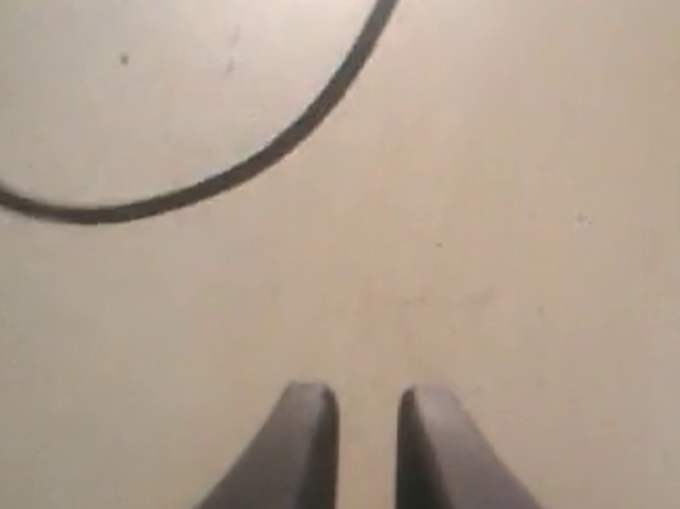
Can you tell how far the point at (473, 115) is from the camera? That's 40.2 cm.
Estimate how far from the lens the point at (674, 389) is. Its depth is about 38.3 cm.
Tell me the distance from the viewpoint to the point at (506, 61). It's 43.4 cm away.
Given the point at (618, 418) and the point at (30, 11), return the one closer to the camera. Closer: the point at (30, 11)
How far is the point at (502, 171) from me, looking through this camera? 39.4 cm or so.
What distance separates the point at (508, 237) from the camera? Around 37.6 cm.
